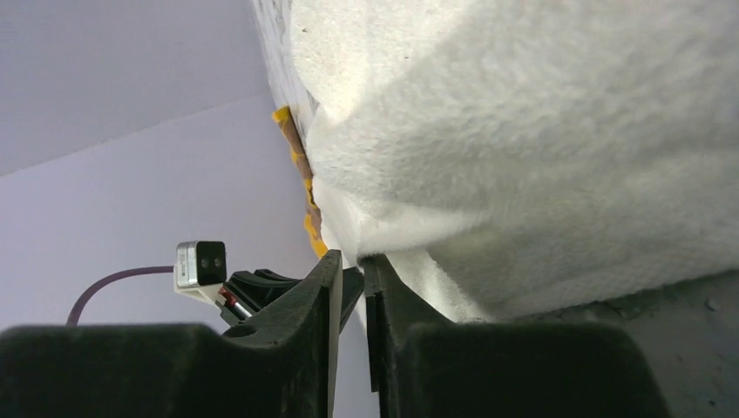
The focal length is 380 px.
At what distance from the camera does the surface at x=60, y=232 appear? Use cm. Reply in plain English.
Answer:
Close to 71.9 cm.
How far does the camera sit from the surface at x=93, y=123? Use cm. Reply in plain English.
Answer:
Around 68.7 cm.
Can you tell how far the surface at x=487, y=293 is from the camera? Use cm. Reply in plain English.
Answer:
It's roughly 11.7 cm from the lens.
Which is the closer of the two, the surface at x=369, y=254 or the surface at x=423, y=189? Reply in plain English.
Answer:
The surface at x=423, y=189 is nearer the lens.
Say which is nearer to the lens: the surface at x=619, y=206 or the surface at x=562, y=257. Reply in plain English.
Answer:
The surface at x=619, y=206, I think.
How far is the surface at x=619, y=206 from the surface at x=423, y=189? Use cm. Reply in plain English.
Answer:
It's about 5.6 cm.
